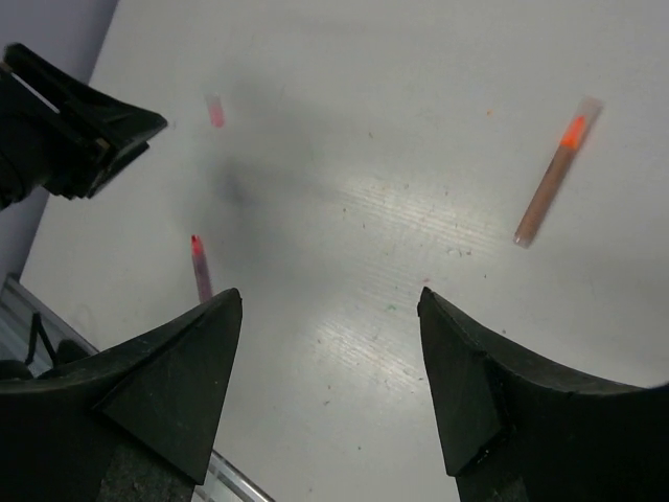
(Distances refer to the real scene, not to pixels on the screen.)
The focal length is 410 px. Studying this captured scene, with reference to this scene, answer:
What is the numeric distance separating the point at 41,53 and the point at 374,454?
0.688m

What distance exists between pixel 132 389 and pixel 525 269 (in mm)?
301

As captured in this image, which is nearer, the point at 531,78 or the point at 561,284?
the point at 561,284

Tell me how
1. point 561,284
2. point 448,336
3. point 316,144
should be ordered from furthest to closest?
point 316,144 → point 561,284 → point 448,336

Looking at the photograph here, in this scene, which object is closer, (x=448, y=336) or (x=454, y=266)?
(x=448, y=336)

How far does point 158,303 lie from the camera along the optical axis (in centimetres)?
49.1

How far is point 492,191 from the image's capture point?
33.5 centimetres

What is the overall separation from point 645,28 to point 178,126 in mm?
483

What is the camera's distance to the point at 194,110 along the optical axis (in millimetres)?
507

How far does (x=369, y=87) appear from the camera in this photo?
1.312 feet

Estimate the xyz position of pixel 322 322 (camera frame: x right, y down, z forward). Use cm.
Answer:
(-1.9, 7.0, 38.9)

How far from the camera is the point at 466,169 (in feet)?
1.138

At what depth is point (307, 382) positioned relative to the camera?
38.8cm

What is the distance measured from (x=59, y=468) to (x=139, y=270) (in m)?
0.502

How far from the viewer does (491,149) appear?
340 millimetres

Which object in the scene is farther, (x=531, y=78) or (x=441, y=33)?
(x=441, y=33)

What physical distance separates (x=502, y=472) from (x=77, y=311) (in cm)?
62.9

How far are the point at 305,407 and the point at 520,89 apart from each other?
337 mm

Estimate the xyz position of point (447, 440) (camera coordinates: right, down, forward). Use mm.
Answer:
(28, 51, 108)

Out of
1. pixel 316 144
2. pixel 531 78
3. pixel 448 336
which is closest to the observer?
pixel 448 336

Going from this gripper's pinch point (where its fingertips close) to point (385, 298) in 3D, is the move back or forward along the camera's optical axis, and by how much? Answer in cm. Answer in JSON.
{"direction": "forward", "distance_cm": 21.5}

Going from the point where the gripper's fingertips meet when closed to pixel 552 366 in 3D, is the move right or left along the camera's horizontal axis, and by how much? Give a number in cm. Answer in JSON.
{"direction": "right", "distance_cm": 4.8}

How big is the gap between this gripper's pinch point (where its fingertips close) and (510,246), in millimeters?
223

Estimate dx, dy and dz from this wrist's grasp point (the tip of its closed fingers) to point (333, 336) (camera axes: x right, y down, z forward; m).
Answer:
(-0.003, 0.063, 0.233)

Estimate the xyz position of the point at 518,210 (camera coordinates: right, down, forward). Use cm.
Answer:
(14.0, -3.0, 32.4)

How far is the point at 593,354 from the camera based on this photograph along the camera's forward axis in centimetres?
28.9

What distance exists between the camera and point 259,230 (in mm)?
437
